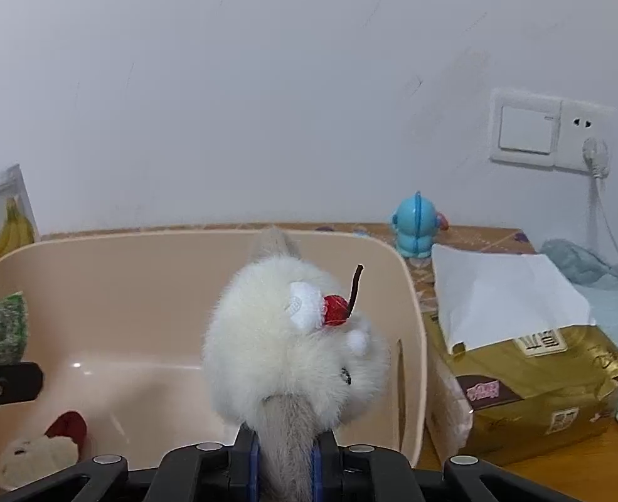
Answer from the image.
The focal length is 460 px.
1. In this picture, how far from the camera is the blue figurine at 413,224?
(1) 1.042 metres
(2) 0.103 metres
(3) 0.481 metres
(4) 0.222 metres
3
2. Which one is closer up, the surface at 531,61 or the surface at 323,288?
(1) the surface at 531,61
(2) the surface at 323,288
2
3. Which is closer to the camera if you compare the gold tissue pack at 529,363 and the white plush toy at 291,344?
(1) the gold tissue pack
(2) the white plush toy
2
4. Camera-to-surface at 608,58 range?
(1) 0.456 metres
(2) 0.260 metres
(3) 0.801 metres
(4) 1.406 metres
1
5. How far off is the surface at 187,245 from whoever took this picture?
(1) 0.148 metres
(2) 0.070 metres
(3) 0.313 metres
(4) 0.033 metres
3
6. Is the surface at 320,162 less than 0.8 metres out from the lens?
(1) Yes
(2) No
1
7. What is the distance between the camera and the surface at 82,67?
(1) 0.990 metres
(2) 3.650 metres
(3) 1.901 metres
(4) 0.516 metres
4
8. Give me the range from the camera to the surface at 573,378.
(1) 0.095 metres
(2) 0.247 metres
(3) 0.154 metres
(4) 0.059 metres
2
